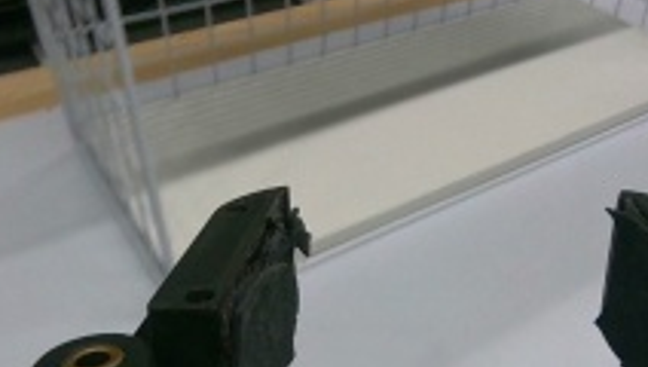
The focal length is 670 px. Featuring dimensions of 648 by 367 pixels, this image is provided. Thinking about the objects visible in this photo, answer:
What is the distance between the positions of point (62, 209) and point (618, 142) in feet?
1.053

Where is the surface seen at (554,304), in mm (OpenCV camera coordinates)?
(107, 56, 297)

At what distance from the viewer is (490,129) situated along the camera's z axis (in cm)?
38.6

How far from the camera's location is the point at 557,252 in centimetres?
32.3

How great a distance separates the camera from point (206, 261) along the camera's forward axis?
86 mm

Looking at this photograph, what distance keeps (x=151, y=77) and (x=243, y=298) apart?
1.259 ft

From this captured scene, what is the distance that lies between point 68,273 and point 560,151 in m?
0.276

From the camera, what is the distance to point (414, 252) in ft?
1.066

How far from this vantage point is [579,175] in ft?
1.218

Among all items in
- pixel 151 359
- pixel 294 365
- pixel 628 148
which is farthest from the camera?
pixel 628 148

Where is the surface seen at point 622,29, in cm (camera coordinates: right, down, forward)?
(22.8, -11.8, 49.4)

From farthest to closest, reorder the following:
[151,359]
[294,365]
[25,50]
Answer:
1. [25,50]
2. [294,365]
3. [151,359]

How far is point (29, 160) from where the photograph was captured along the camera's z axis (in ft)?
1.280

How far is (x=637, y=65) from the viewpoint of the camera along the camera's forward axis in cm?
44.8

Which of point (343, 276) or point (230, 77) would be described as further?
point (230, 77)

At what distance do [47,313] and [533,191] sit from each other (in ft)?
0.820

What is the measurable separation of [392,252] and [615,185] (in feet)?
0.465

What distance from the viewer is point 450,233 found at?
335 millimetres

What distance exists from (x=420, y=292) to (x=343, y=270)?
38 millimetres

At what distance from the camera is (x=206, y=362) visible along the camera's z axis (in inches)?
2.99

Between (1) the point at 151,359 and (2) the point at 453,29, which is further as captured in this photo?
(2) the point at 453,29

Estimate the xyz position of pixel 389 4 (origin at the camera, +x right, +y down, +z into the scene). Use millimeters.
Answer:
(53, -141, 531)
